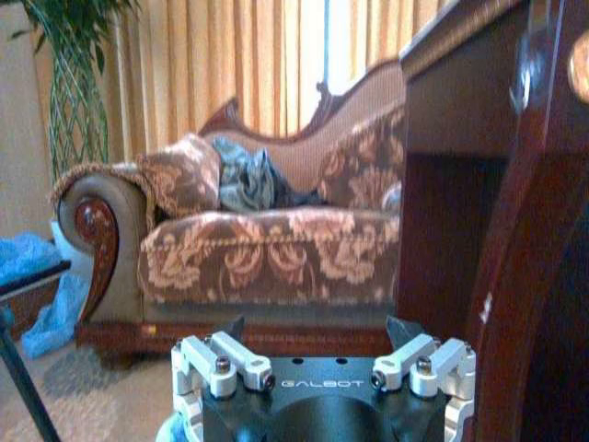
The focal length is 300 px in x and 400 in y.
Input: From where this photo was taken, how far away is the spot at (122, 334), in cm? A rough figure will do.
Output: ~115 centimeters.
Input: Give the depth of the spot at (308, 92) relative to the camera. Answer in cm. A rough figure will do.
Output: ~236 centimeters.
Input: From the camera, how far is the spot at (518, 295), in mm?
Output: ~342 millimeters.
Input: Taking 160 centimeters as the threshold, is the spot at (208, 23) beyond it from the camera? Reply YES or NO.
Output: YES.
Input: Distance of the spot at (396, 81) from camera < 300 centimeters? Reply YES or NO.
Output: YES.
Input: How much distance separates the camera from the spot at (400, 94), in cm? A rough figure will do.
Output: ~188 centimeters.
